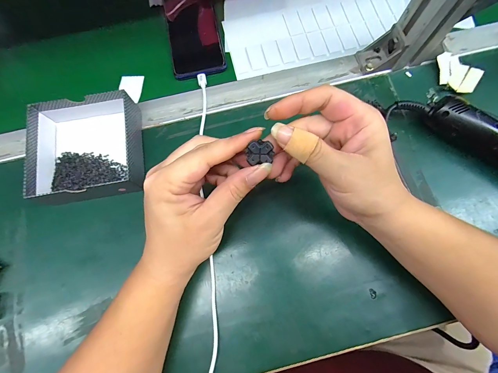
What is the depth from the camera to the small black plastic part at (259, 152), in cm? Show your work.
Edge pixels: (244, 152), (274, 152)
Real size across the line of sight ≈ 2.3 cm
Size in pixels = 274 - 244 = 30 px
Focal length ≈ 260 px
Distance = focal length · real size / size in pixels = 260 · 2.3 / 30 = 19.9 cm
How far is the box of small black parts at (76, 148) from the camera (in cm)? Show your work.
Edge pixels: (25, 147), (142, 147)
Real size across the line of sight ≈ 13.7 cm
Size in pixels = 142 - 25 = 117 px
Distance = focal length · real size / size in pixels = 260 · 13.7 / 117 = 30.4 cm
